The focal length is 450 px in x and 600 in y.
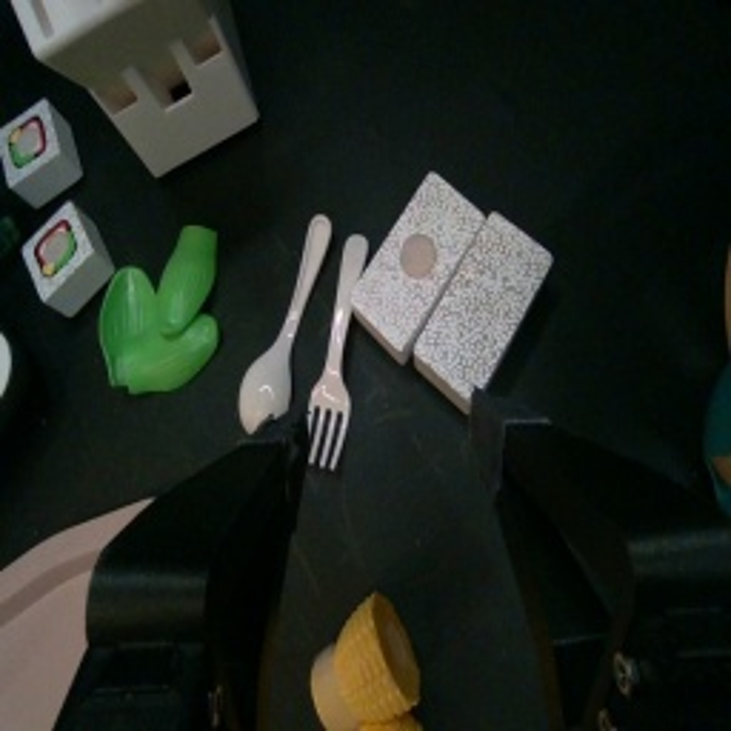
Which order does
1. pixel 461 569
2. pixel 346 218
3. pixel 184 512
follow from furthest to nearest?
pixel 346 218 > pixel 461 569 > pixel 184 512

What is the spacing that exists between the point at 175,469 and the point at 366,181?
163mm

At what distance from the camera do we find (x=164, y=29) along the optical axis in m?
0.209

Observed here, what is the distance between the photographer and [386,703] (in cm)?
18.0

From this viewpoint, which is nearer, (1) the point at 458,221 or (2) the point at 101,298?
(1) the point at 458,221

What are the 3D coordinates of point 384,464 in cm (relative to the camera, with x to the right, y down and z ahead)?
(1.0, 3.7, 22.6)

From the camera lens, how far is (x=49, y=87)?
0.327m

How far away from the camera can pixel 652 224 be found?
8.94 inches

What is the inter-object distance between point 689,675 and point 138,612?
83mm

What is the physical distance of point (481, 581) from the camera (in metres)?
0.206

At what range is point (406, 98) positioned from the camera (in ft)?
0.891

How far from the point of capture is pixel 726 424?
0.177 meters

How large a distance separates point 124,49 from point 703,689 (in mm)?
261

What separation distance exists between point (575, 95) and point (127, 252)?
27.9 cm

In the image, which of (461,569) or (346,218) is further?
(346,218)

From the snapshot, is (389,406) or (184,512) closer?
(184,512)

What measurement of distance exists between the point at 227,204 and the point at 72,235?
0.300 ft

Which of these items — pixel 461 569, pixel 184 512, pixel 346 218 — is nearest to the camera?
pixel 184 512

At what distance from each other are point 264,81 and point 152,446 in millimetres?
188

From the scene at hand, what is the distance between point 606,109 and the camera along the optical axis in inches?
9.69

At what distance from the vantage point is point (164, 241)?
0.918 ft

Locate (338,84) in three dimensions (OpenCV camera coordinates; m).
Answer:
(-0.017, -0.134, 0.283)

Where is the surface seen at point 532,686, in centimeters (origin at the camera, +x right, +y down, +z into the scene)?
(7.3, 10.5, 19.4)
